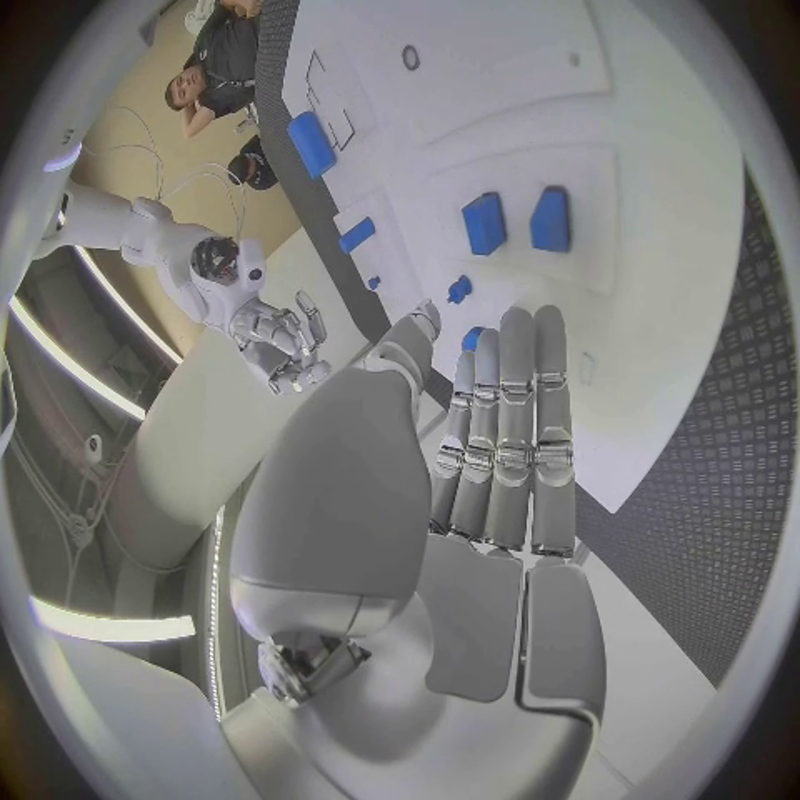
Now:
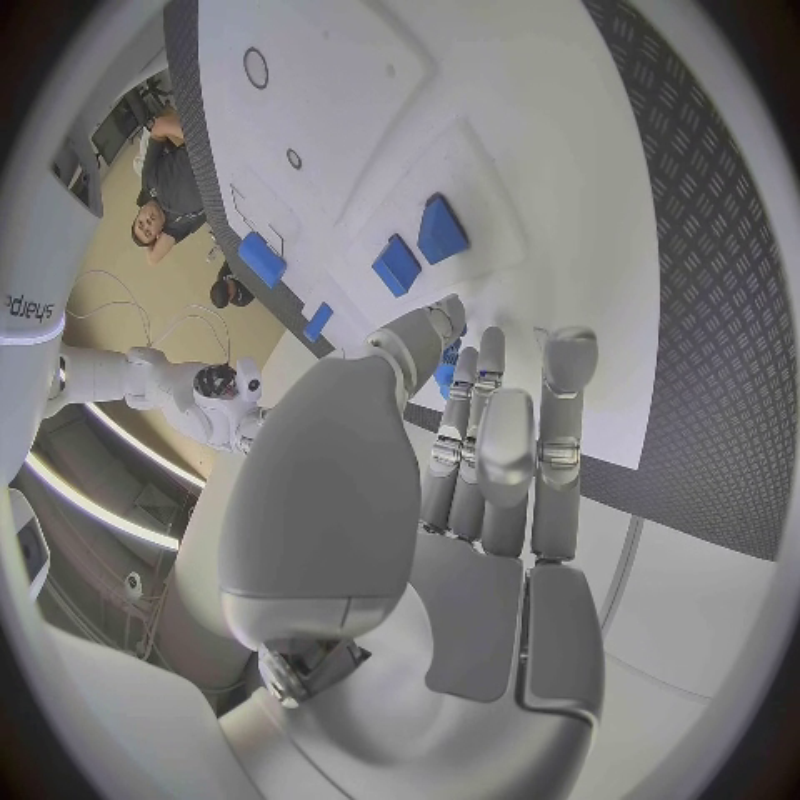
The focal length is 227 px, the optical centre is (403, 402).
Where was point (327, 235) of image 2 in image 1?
[406, 152]
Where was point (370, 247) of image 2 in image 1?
[458, 189]
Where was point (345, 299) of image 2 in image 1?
[395, 228]
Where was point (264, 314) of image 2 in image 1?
[282, 203]
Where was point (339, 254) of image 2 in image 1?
[411, 177]
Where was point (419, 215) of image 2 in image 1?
[533, 193]
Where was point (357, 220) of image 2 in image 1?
[453, 155]
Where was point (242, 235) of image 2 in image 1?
[294, 113]
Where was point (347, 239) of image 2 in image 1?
[430, 167]
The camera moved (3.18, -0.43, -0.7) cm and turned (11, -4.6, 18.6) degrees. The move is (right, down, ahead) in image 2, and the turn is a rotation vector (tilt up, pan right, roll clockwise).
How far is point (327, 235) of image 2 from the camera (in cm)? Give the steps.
Match in image 1: (406, 152)
Lens distortion: too large to triangulate
Estimated depth: about 15.3 cm
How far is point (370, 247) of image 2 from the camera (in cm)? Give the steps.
Match in image 1: (458, 189)
Lens distortion: too large to triangulate
Estimated depth: about 13.1 cm
